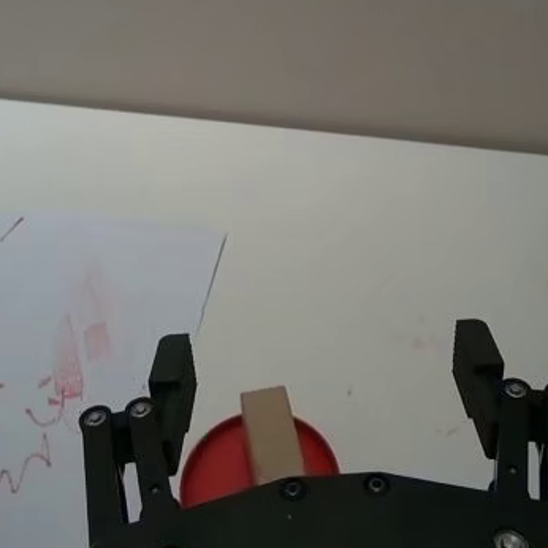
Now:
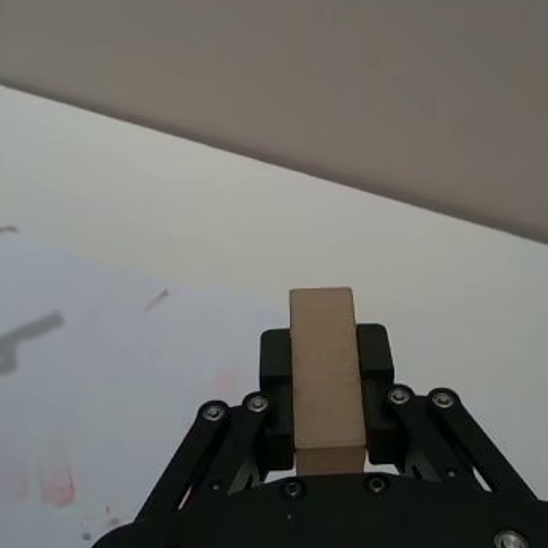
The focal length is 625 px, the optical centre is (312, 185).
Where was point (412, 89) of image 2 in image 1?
[211, 23]
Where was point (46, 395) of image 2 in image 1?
out of view
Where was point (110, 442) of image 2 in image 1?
out of view
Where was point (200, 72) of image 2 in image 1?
[23, 37]
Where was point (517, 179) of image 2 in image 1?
[311, 87]
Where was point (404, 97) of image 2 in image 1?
[206, 31]
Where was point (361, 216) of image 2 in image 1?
[188, 138]
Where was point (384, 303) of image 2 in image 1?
[212, 197]
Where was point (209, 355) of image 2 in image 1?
[66, 258]
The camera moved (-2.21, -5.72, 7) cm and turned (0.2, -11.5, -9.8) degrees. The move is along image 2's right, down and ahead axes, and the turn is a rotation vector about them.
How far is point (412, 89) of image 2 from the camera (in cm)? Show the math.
Same point in image 1: (211, 23)
Lens distortion: small
Corrected for the turn = (211, 23) rotated by (-0.2, 11.5, 9.8) degrees = (365, 23)
Shift in y = 23 − 89 = -66 px
Pixels from centre = 23 − 185 = -162 px
Depth = (focal length × move down − pixels from centre × move ahead) ÷ shift = (625 × (-5.72) − (-162) × 7) ÷ (-66) = (-3575 − (-1134)) ÷ (-66) = -2441 ÷ (-66) = 37.0 cm
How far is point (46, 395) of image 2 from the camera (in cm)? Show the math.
Same point in image 1: out of view, so can't triangulate
Depth by eye ≈ 27.8 cm
